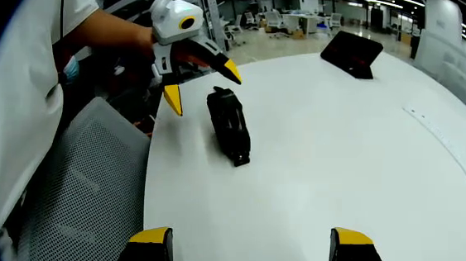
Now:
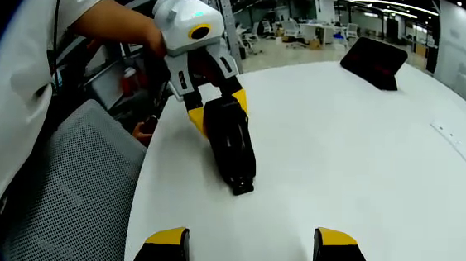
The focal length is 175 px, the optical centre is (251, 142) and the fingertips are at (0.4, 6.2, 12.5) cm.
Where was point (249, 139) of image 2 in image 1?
[244, 122]
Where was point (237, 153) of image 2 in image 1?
[236, 133]
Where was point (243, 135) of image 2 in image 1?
[240, 118]
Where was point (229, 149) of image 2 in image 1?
[229, 129]
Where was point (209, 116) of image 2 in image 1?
[213, 106]
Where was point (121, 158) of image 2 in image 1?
[129, 147]
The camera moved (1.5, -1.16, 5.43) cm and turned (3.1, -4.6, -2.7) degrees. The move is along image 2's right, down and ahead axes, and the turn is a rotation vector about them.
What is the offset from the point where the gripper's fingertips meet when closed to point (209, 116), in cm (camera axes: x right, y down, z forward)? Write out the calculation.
Match in image 1: (213, 106)
Lens distortion: small
Corrected for the turn = (213, 106) rotated by (-3.1, 4.6, 2.7) degrees = (229, 115)
Shift in x = 229 − 209 = 20 px
Pixels from centre = 229 − 251 = -22 px
Depth = (focal length × move right − pixels from centre × move ahead) / shift = (175 × 1.5 − (-22) × 5.43) / 20 = (262.5 − (-119.46)) / 20 = 381.96 / 20 = 19.1 cm
Right of the camera = (x − centre x) × depth / focal length = (209 − 251) × 19.1 / 175 = -4.6 cm
Down from the camera = (y − centre y) × depth / focal length = (116 − 142) × 19.1 / 175 = -2.8 cm
Offset = (right, down, depth) − fingertips = (-4.6, -2.8, 19.1) − (0.4, 6.2, 12.5) = (-5.0, -9.0, 6.6) cm
Between the fingers? no
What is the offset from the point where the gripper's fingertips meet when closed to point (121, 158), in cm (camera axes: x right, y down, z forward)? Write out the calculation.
Match in image 1: (129, 147)
Lens distortion: too large to triangulate
Depth by eye ≈ 24.3 cm
Right of the camera ≈ -22.7 cm
Down from the camera ≈ 2.7 cm
Offset = (right, down, depth) − fingertips = (-22.7, 2.7, 24.3) − (0.4, 6.2, 12.5) = (-23.1, -3.5, 11.8) cm
Between the fingers? no
